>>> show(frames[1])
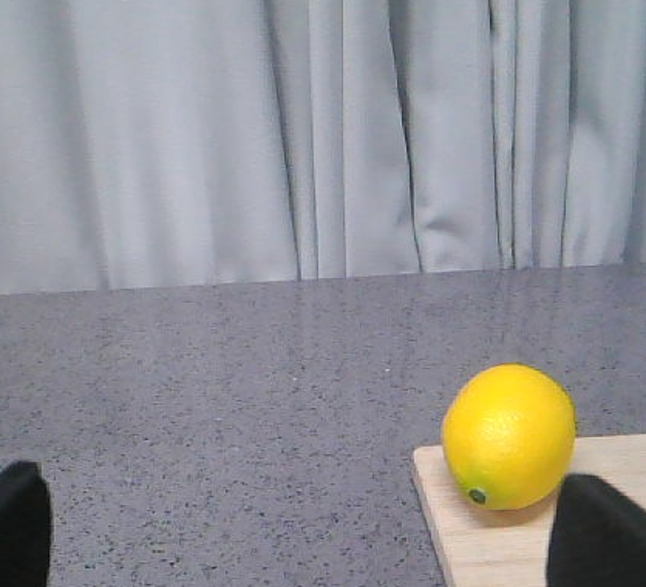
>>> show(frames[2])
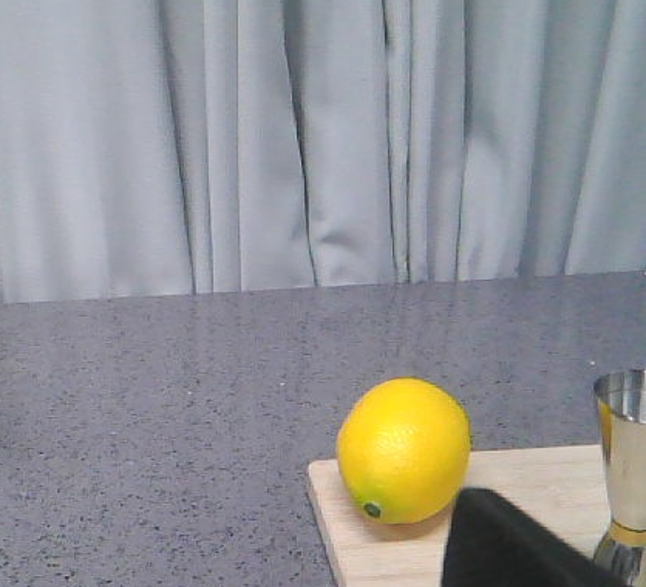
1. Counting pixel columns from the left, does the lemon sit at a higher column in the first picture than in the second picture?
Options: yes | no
yes
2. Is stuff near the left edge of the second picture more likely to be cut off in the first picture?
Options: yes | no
no
